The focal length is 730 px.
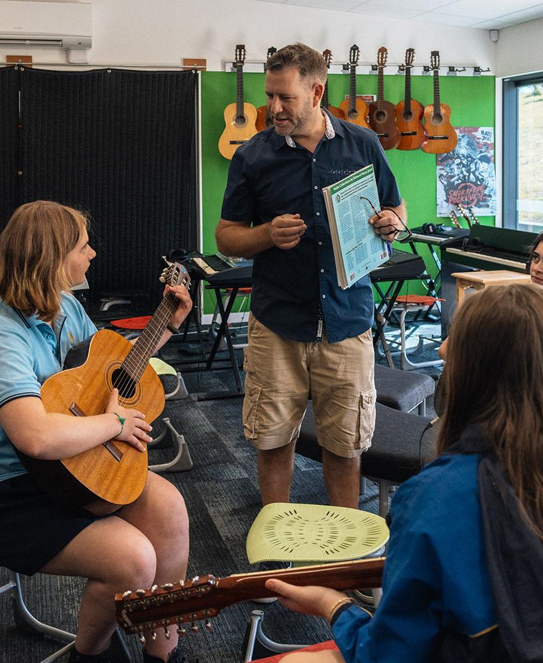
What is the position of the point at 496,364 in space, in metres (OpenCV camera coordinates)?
(0.30, 0.04, 0.99)

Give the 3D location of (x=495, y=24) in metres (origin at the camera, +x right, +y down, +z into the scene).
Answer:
(2.09, -2.86, 6.83)

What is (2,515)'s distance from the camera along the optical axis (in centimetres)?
166

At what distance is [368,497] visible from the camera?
302 centimetres

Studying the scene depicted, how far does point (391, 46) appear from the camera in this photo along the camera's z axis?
6.69 metres

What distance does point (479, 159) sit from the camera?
713cm

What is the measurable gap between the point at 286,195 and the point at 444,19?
528 centimetres

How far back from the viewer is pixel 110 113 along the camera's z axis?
19.5ft

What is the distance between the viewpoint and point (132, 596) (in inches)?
45.7

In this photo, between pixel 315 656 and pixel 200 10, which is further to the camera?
pixel 200 10

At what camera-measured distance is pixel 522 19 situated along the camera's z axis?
6.57 meters

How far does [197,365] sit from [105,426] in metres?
3.54

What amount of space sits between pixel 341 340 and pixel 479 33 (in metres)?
5.83

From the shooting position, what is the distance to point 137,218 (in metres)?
6.09

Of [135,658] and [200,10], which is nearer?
[135,658]

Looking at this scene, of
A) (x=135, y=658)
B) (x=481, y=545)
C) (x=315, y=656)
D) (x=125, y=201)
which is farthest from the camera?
(x=125, y=201)

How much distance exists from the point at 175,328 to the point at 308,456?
822 millimetres

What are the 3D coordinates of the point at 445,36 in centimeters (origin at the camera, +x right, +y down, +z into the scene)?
(163, -276, 687)

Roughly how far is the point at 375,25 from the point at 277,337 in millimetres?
5210

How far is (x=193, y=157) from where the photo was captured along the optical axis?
6.32 metres

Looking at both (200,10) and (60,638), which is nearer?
(60,638)

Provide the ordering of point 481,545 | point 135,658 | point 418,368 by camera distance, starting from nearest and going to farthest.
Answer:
point 481,545, point 135,658, point 418,368

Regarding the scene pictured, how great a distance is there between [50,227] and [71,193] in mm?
4411
